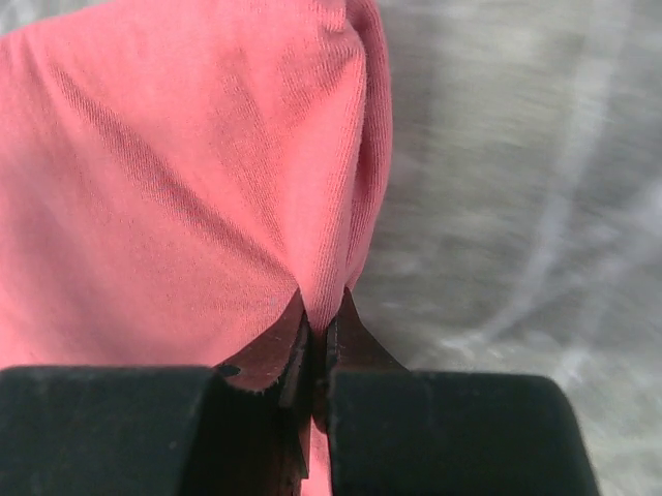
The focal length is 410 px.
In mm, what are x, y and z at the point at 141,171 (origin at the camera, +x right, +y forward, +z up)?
(-78, 158, 29)

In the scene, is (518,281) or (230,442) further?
(518,281)

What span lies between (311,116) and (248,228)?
0.163ft

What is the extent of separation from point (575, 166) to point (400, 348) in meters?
0.086

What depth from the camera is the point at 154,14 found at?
130 mm

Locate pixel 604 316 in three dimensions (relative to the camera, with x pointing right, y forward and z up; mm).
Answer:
(82, 125, -22)

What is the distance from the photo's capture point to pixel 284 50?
4.68 inches

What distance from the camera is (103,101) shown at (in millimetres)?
151

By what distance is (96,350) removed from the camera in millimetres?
200

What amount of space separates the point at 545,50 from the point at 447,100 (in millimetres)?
27

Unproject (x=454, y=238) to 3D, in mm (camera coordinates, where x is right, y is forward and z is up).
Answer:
(37, 131, 2)

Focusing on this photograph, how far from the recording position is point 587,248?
0.119 metres

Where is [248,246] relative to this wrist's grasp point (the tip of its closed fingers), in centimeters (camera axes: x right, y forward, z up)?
(-2.9, 0.5, 1.8)

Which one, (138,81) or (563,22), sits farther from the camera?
(138,81)

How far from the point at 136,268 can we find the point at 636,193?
0.602 ft

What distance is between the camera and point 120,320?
0.189 meters

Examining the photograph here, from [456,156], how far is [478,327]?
0.196 feet

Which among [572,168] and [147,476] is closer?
[147,476]

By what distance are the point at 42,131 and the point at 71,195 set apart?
28 millimetres

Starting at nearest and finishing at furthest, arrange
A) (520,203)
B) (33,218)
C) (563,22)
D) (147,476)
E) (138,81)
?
(147,476)
(563,22)
(520,203)
(138,81)
(33,218)

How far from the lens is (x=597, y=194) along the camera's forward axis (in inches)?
4.43

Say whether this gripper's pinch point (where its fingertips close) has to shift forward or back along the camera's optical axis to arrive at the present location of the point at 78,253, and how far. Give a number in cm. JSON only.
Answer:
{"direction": "forward", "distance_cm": 3.5}

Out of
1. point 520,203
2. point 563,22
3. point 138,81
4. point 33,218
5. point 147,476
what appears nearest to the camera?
point 147,476

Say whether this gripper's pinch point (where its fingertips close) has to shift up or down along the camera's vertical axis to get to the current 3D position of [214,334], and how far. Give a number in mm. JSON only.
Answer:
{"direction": "down", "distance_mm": 19}

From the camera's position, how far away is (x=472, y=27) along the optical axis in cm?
10.7

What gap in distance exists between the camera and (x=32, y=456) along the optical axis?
30 millimetres

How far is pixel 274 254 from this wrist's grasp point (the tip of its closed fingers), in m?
0.024
